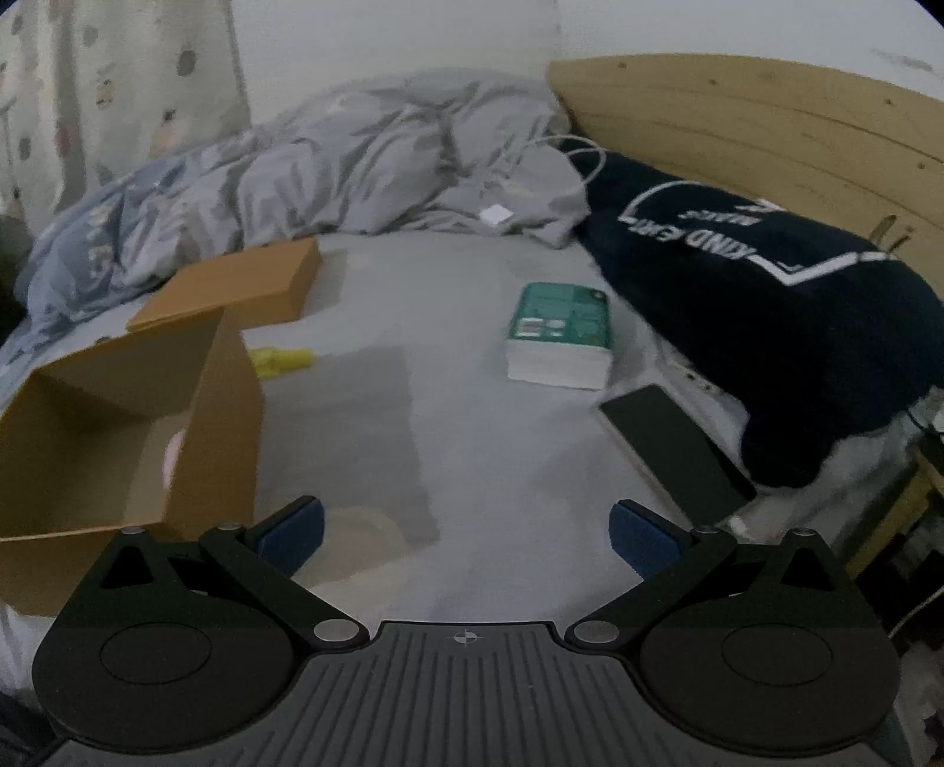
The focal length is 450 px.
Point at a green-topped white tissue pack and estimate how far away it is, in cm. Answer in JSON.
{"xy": [558, 337], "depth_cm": 39.7}
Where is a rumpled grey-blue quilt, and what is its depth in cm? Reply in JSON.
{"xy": [307, 171], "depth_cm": 83.8}
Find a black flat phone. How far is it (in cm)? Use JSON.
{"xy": [673, 449], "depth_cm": 34.1}
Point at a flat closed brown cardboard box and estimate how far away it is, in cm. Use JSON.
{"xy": [236, 289], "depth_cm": 57.4}
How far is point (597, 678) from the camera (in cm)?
4.6
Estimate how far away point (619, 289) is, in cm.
56.1
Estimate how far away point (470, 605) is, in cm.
25.9
